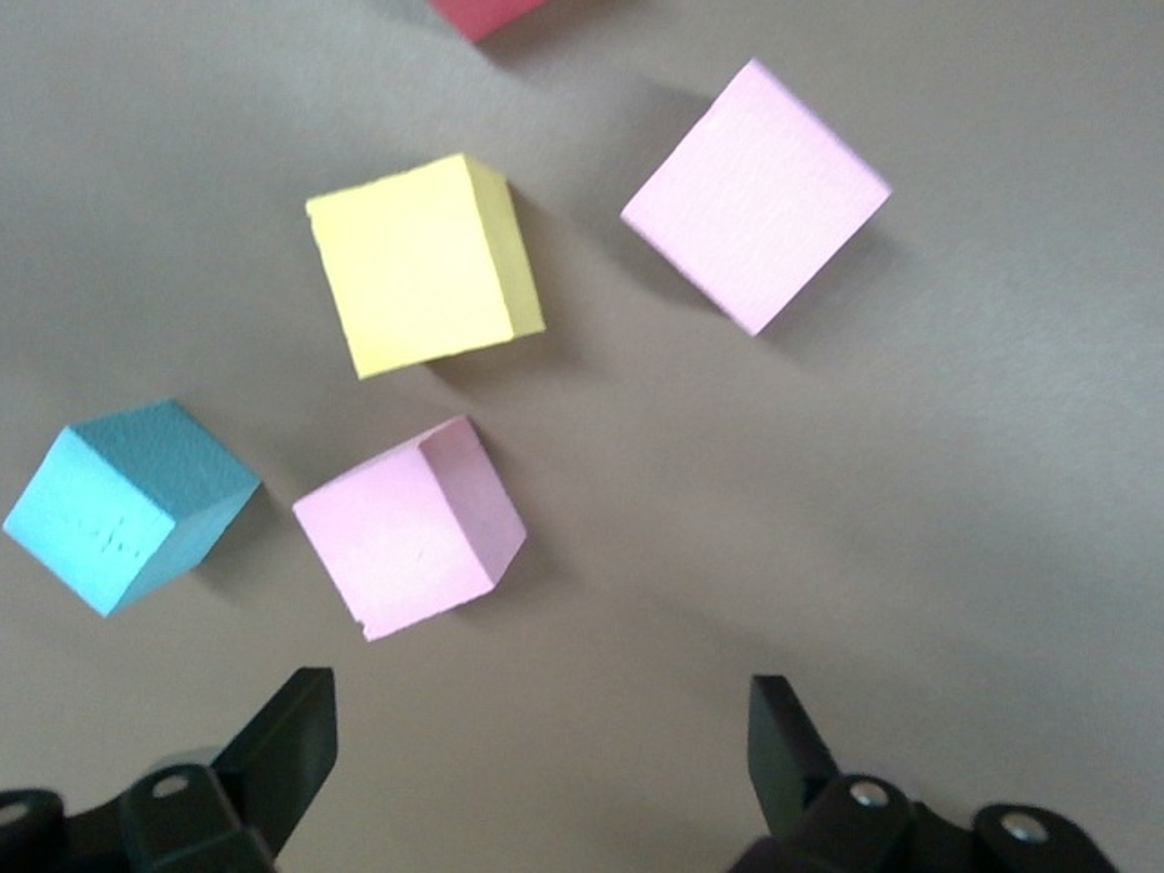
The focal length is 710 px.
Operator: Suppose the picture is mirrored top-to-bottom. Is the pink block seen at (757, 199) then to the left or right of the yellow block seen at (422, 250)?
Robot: Right
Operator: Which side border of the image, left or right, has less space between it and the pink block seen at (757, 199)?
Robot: Right
